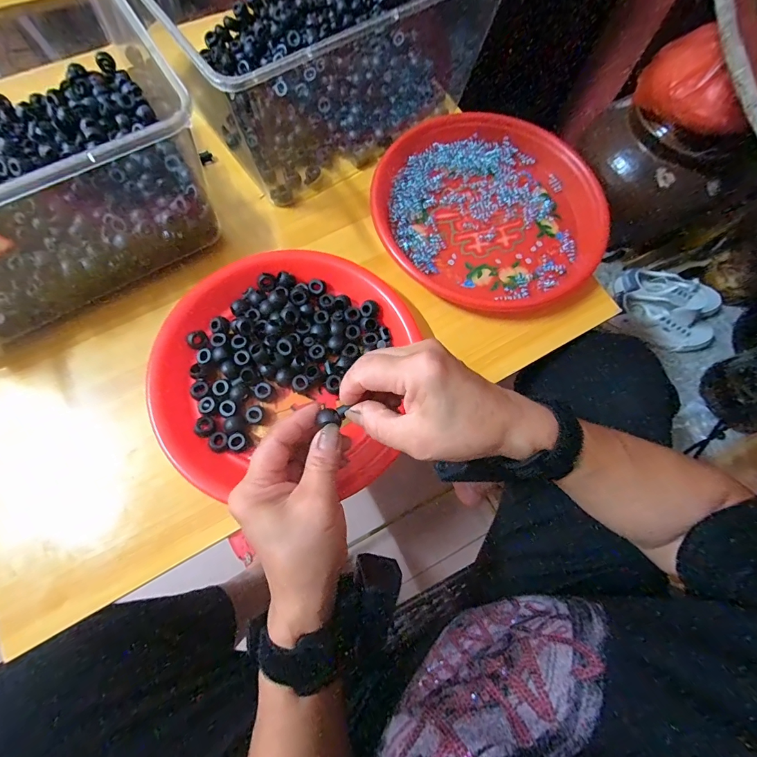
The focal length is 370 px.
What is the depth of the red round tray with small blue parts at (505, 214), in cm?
39.5
